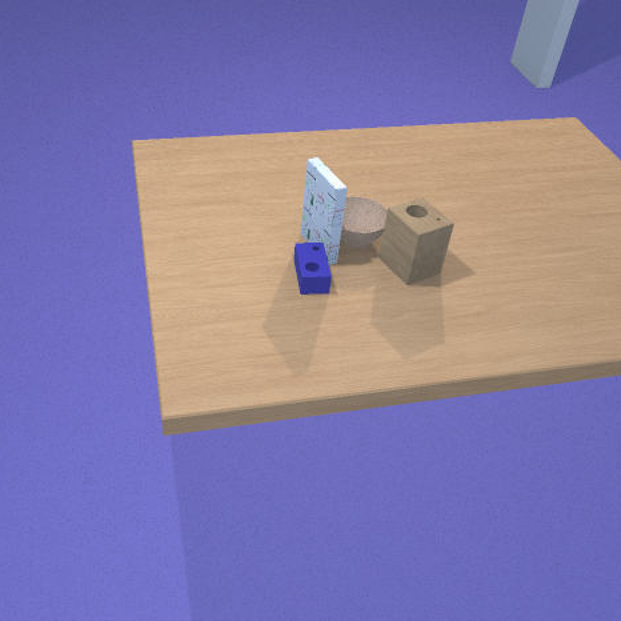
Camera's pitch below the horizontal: 42 degrees
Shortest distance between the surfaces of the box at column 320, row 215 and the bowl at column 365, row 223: 0.2 in
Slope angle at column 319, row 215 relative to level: 90 degrees
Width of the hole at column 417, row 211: 1.1 in
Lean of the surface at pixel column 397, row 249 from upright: 0 degrees
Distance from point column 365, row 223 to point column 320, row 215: 3.9 in
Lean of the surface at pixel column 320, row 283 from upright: 2 degrees
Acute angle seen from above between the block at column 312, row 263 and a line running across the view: 82 degrees
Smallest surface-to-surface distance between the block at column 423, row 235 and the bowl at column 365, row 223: 0.2 in
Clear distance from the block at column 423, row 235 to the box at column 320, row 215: 2.2 in
